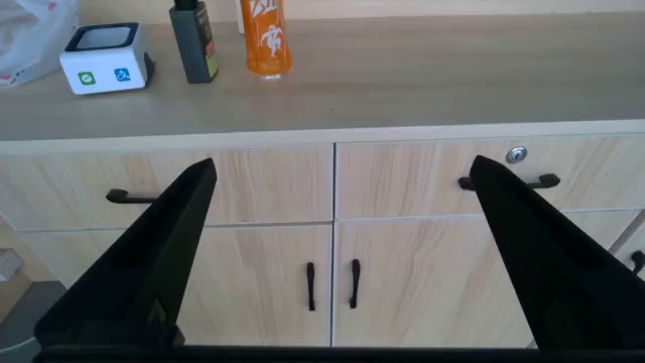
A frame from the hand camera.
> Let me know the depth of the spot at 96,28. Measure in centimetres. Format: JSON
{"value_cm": 48.9}
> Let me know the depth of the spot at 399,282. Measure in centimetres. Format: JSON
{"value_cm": 61.3}
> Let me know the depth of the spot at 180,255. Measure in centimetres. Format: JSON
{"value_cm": 9.0}
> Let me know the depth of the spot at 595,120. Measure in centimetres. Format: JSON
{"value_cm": 38.6}
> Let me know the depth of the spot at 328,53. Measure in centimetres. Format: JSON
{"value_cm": 55.9}
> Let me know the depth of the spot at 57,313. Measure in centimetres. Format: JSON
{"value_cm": 6.3}
